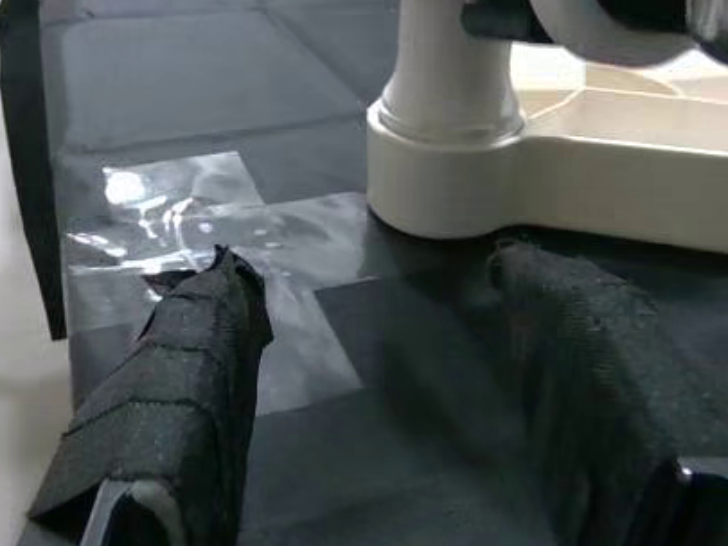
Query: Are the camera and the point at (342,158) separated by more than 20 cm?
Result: Yes
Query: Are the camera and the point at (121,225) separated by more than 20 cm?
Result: Yes
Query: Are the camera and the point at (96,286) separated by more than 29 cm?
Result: No
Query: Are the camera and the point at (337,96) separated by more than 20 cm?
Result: Yes
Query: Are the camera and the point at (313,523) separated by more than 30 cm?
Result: No
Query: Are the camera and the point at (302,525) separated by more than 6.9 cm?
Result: Yes
